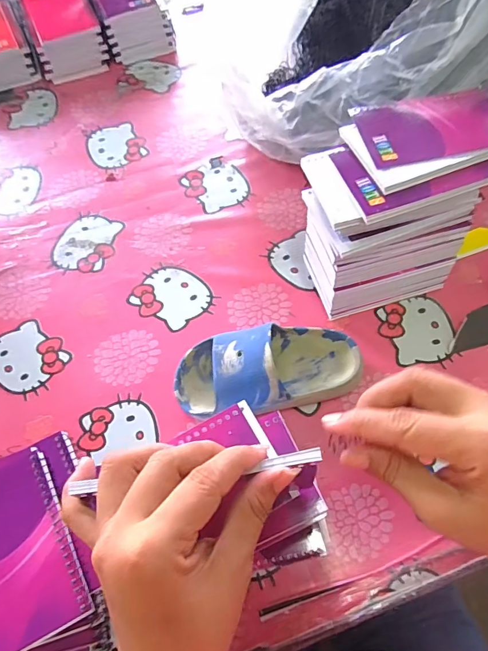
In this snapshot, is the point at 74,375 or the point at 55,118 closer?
the point at 74,375

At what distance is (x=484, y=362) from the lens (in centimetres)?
40.6

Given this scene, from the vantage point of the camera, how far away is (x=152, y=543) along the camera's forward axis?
0.529ft

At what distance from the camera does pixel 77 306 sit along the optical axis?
0.477 metres

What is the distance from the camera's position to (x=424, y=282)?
0.443 meters

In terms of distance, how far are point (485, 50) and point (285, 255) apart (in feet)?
0.875

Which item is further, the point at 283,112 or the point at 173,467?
the point at 283,112

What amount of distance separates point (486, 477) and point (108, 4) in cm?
74.5

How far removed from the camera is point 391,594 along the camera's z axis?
0.306 metres

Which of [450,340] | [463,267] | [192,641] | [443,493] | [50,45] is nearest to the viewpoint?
[192,641]

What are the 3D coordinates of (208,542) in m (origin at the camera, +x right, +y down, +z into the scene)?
(-0.016, 0.103, 0.186)

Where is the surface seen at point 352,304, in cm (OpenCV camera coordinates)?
(11.3, -1.7, 43.6)

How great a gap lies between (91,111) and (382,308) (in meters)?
0.486

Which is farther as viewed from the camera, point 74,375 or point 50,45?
point 50,45

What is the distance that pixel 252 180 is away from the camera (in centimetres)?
55.7

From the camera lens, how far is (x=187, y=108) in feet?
2.058

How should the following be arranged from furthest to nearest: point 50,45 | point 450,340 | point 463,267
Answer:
1. point 50,45
2. point 463,267
3. point 450,340

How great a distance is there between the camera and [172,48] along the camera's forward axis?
0.699 m

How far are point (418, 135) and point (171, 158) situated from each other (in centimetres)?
32.3

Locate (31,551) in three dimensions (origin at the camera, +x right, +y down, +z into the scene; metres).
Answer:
(-0.158, 0.170, 0.299)

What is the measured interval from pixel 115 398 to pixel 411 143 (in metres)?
0.354

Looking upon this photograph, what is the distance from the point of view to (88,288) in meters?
0.489

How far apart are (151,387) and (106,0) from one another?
55.6 centimetres
